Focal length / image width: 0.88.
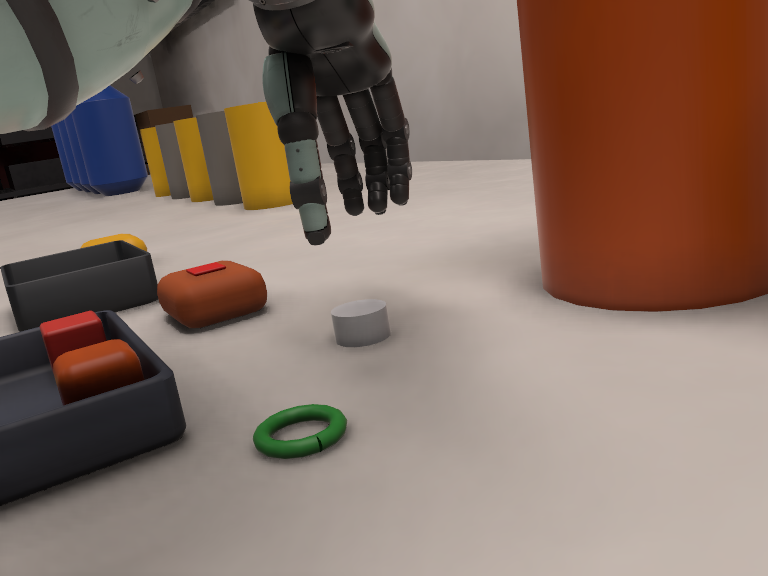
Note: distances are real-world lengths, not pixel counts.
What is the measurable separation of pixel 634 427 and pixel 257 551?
0.156m

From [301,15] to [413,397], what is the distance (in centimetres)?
19.9

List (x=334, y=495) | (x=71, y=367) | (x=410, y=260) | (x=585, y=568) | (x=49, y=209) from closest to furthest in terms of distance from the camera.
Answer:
(x=585, y=568) < (x=334, y=495) < (x=71, y=367) < (x=410, y=260) < (x=49, y=209)

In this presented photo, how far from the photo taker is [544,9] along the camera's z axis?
39.8cm

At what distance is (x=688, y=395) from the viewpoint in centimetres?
29.6

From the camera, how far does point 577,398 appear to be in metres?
0.309

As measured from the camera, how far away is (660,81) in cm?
36.8

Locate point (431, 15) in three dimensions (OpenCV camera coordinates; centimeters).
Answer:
(17.1, -98.3, 244.3)

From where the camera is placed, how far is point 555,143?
1.372ft

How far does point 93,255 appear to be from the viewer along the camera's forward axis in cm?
72.3

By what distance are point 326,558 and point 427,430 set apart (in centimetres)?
9.0

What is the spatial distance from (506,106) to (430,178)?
3.549ft

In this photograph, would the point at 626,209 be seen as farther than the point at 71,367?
Yes

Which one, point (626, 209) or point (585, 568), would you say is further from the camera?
point (626, 209)

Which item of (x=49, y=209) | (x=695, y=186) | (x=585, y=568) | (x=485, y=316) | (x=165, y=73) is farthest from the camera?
(x=165, y=73)

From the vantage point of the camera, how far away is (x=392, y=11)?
2.641m

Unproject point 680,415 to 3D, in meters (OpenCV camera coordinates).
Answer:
(0.123, 0.053, 0.281)

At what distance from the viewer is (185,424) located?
331 mm

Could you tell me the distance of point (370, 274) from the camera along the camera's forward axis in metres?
0.602

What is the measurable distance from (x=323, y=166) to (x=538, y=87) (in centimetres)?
162.9

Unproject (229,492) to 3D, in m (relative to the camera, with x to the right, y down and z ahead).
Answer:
(-0.063, 0.083, 0.275)

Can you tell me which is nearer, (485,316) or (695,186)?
(695,186)

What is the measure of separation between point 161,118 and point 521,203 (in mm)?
4270
